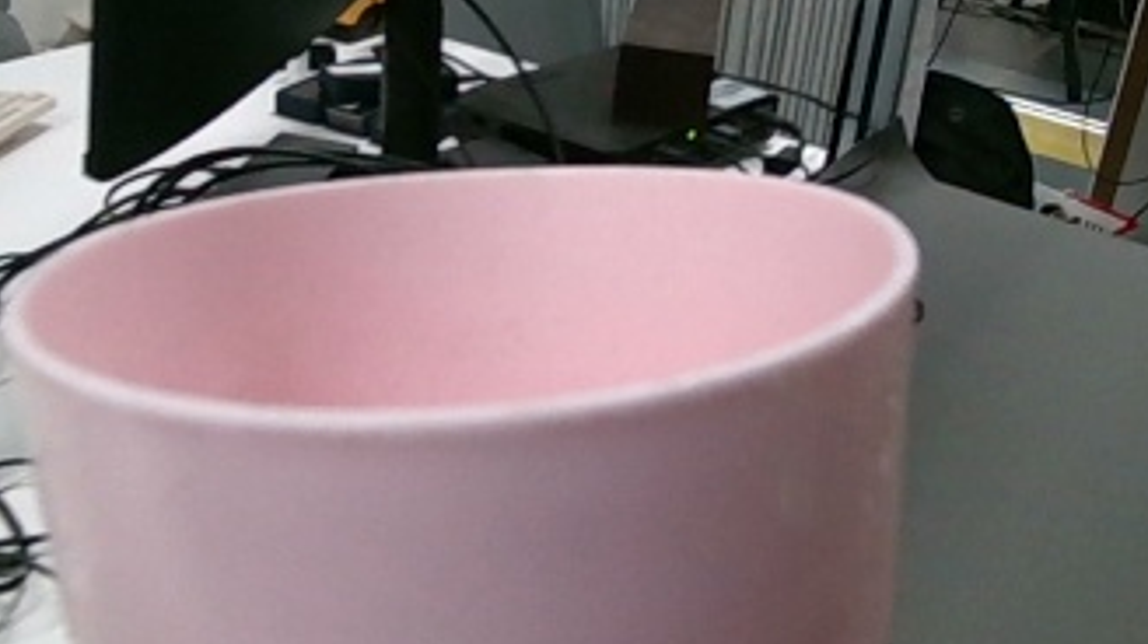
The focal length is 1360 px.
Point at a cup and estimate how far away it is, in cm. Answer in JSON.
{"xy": [470, 502], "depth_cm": 8.0}
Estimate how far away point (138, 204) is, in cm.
97.8
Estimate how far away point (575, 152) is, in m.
1.084
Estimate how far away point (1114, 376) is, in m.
0.925
